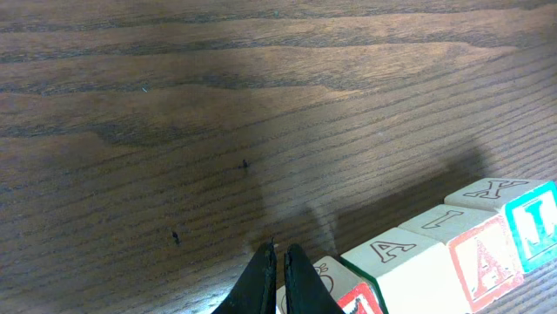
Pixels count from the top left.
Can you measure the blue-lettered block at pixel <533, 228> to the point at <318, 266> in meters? Just about 0.088 meters.
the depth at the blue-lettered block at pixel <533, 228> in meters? The depth is 0.113 meters.
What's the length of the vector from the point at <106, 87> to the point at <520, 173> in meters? Estimated: 0.204 meters.
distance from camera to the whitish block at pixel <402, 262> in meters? Somewhere near 0.099 meters.
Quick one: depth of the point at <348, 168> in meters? Approximately 0.127 meters.
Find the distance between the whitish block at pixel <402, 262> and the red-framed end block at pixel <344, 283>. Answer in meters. My estimate is 0.022 meters.
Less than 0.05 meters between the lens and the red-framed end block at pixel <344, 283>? No
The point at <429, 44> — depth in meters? That's 0.141 meters.
